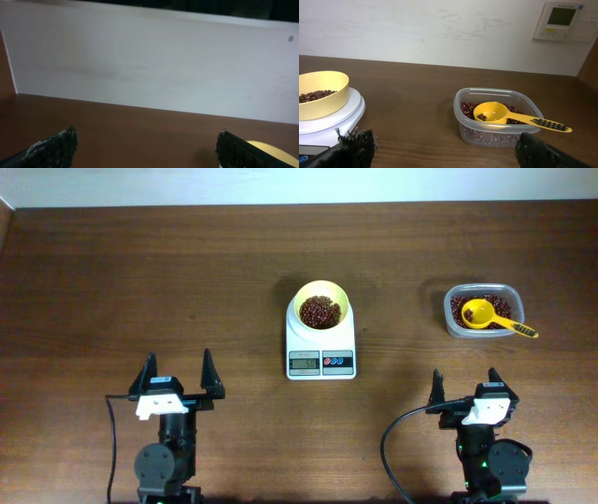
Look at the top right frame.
(1) Sideways move to line up with the bowl at (320,93), please. Give it in centimetres. Use signs: + is right.
Solution: -26.9
(2) Would the gripper have to move left or right to meet the container at (493,135)?
Solution: right
(3) my fingertips and the scoop at (509,114): how far apart? Give it in centimetres.
Solution: 21.3
(4) The bowl at (320,93) is how far from the camera? Give it in centimetres.
Solution: 31.6
